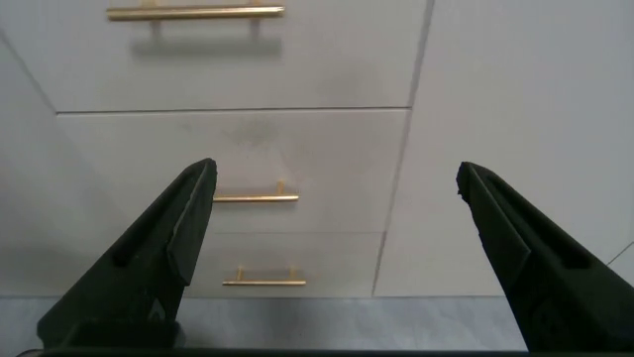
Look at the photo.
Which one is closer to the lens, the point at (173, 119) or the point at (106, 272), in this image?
point at (106, 272)
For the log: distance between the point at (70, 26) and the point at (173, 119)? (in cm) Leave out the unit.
11.7
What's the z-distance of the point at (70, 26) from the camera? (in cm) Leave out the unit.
28.4
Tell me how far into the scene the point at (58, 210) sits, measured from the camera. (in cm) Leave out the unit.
46.6
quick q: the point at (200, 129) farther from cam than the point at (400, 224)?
No.
